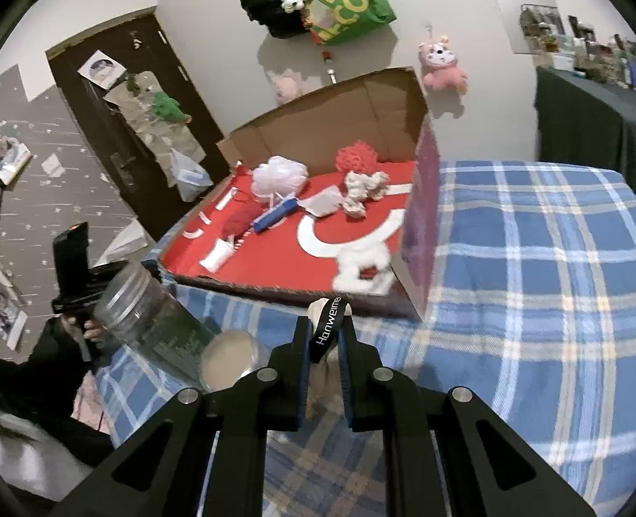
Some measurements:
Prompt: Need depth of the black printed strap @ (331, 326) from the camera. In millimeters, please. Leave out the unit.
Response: 111

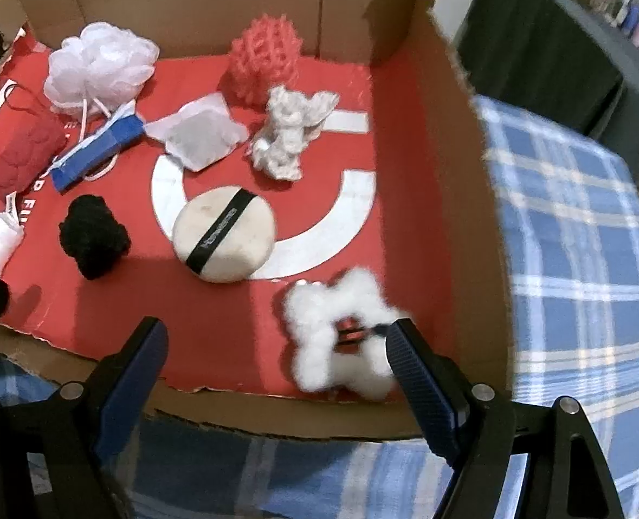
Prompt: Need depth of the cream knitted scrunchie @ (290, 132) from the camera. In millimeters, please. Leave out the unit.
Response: 166

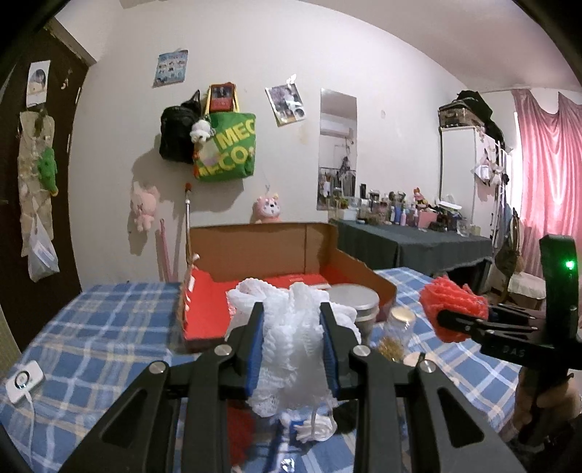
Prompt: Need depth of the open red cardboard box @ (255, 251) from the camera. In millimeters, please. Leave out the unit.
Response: 533

